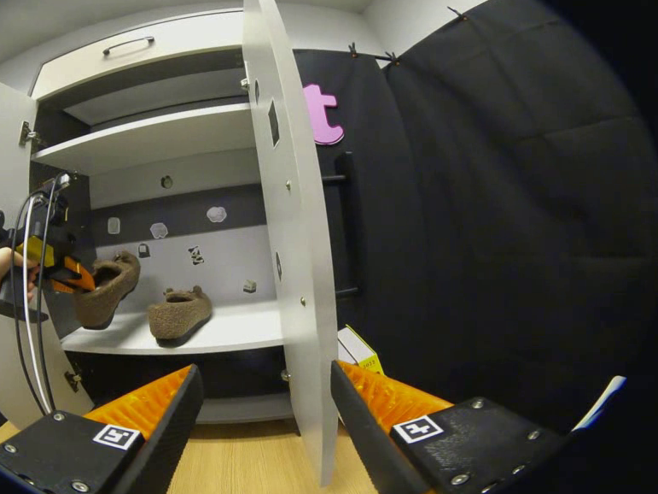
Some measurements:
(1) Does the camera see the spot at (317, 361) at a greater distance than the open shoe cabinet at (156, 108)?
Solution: No.
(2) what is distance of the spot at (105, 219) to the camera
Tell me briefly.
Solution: About 22.6 inches.
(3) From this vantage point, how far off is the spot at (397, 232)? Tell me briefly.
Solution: Its depth is about 40.4 inches.
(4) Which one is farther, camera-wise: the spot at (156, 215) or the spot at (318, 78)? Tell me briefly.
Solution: The spot at (318, 78) sits farther back.
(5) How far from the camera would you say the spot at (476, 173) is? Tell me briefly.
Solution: Estimated at 34.4 inches.
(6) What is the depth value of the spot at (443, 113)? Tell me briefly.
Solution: Roughly 36.2 inches.
